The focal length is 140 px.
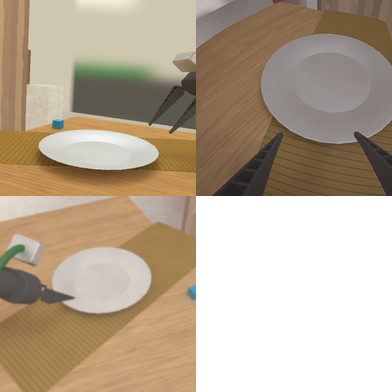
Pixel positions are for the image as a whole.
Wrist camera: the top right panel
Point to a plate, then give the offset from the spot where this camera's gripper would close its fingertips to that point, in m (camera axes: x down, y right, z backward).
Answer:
(330,88), offset (-0.052, 0.037, -0.097)

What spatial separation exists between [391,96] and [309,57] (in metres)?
0.173

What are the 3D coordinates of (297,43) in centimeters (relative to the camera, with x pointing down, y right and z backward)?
(-11.8, 0.6, -29.6)

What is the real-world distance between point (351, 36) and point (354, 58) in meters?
0.096

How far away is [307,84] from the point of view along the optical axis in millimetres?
245

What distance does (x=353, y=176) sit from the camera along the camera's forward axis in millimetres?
157

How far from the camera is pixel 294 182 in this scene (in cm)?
16.4

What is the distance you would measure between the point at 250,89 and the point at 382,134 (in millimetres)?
239

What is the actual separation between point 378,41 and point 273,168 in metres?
0.369

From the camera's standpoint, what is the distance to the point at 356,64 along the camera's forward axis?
0.261 metres

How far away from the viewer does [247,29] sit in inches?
15.93

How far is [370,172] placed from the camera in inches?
6.11

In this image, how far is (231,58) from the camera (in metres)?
0.324

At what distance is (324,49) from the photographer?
0.953ft

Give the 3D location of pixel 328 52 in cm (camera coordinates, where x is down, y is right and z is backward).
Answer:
(-9.6, 7.2, -28.7)
